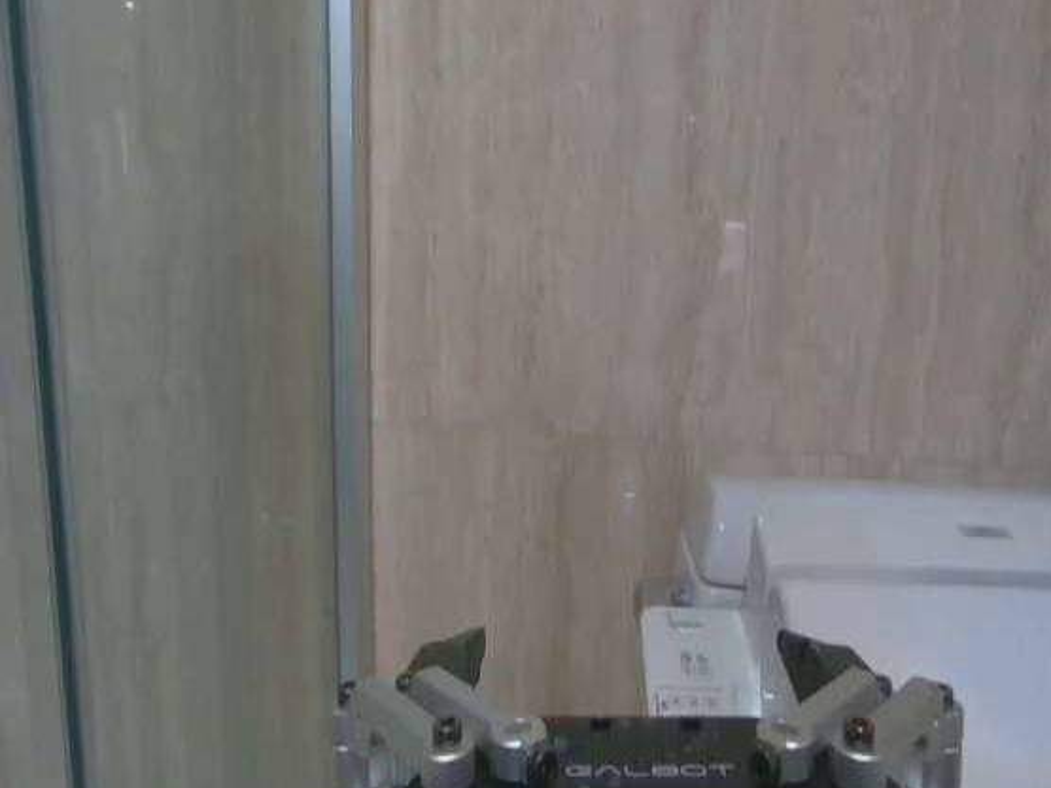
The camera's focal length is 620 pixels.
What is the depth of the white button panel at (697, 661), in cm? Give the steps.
Actual size: about 9.0 cm
Edge pixels: (643, 661), (757, 661)
Size in pixels = 757 - 643 = 114 px
Depth = focal length * actual size / size in pixels = 620 * 9.0 / 114 = 48.9 cm
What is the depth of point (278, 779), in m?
0.69
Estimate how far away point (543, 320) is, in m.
0.70
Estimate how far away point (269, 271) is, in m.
0.67
